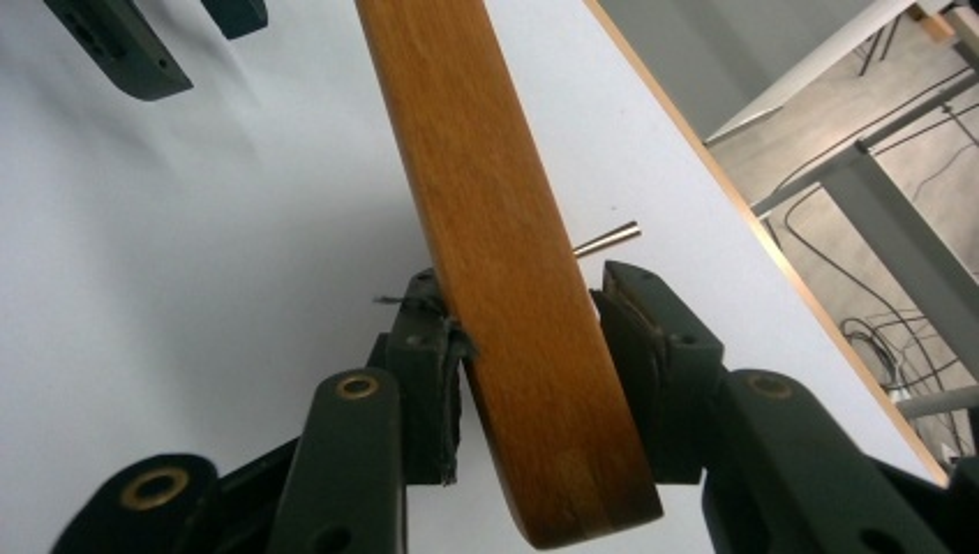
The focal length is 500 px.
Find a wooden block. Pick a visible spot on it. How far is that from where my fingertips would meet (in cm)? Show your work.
Where the fingertips would meet: at (528, 305), depth ≈ 11.2 cm
Wooden block: at (573, 467), depth ≈ 7.9 cm
Ahead = object depth - fingertip depth = 7.9 - 11.2 = -3.3 cm
Right of the fingertips ≈ 0.5 cm
Down from the fingertips ≈ 2.3 cm
Straight-line distance = √(ahead² + right² + down²) = √((-3.3)² + 0.5² + 2.3²) = 4.1 cm
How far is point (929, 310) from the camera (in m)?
1.456
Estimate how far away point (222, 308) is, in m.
0.186
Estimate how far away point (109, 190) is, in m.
0.184
